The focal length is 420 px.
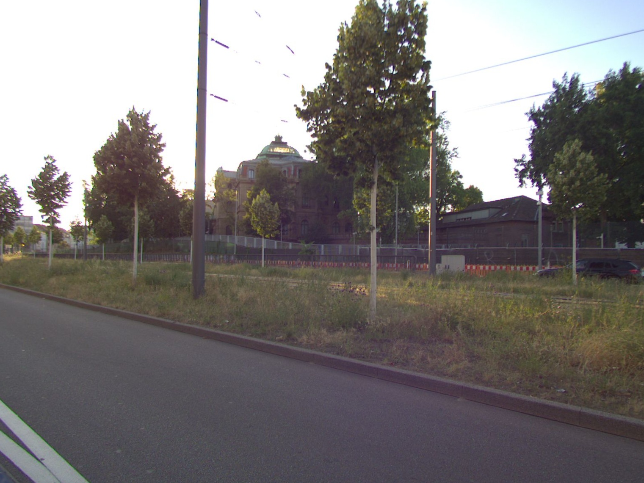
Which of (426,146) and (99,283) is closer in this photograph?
(426,146)

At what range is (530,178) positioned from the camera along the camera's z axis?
1616 inches

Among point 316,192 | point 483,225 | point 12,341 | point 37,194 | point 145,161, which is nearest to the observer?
point 12,341

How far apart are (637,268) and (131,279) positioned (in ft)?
69.3

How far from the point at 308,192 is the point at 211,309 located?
65184 mm

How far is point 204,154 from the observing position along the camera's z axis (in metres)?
11.7

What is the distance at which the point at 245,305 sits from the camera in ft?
33.2

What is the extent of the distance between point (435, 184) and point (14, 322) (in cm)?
1862

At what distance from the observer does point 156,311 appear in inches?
358

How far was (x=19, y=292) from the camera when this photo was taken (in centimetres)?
1476

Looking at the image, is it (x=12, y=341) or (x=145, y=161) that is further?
(x=145, y=161)

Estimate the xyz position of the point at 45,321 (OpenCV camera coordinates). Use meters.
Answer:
(-5.93, 1.67, 8.90)

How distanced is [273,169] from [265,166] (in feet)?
5.61

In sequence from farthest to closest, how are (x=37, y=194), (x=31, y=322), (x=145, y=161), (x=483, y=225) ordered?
(x=483, y=225), (x=37, y=194), (x=145, y=161), (x=31, y=322)

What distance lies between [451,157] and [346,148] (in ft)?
246

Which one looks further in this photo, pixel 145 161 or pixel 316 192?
pixel 316 192

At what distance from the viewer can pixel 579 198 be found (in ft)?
59.0

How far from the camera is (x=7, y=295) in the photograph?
14.1m

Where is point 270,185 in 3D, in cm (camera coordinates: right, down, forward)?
(-839, -882, 6831)

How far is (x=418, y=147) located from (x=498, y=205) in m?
65.1

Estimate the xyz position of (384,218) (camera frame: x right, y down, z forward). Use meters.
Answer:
(3.53, -1.25, 24.06)

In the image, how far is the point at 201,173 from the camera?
11588mm

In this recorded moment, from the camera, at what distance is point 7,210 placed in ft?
89.6
